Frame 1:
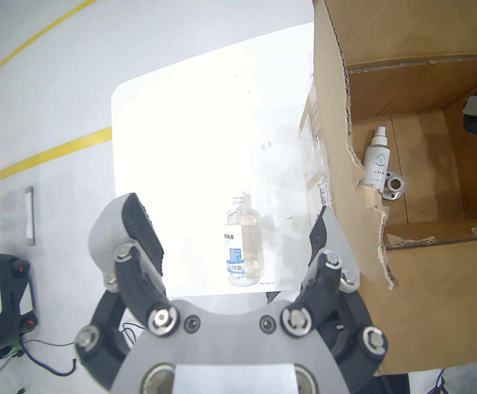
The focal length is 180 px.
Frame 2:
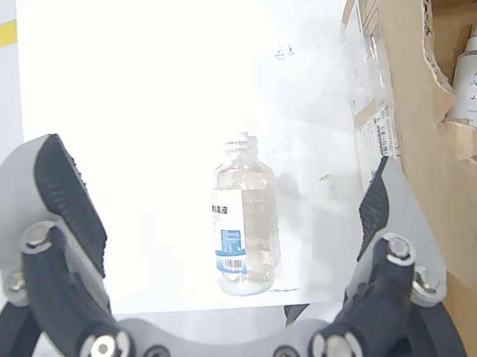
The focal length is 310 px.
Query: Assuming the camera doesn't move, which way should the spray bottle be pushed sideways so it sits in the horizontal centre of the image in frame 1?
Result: Left
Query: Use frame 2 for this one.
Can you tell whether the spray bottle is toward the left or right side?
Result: Right
